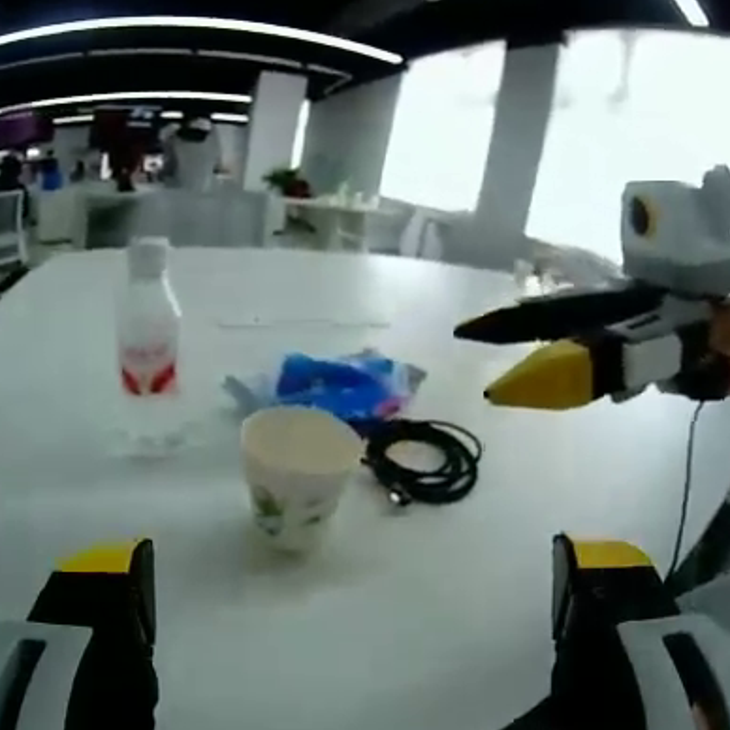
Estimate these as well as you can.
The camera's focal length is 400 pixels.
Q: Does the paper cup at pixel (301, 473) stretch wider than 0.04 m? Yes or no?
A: Yes
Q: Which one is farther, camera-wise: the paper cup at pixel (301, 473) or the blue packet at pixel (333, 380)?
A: The blue packet
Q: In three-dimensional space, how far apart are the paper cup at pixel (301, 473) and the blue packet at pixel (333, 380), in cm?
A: About 20.6 cm
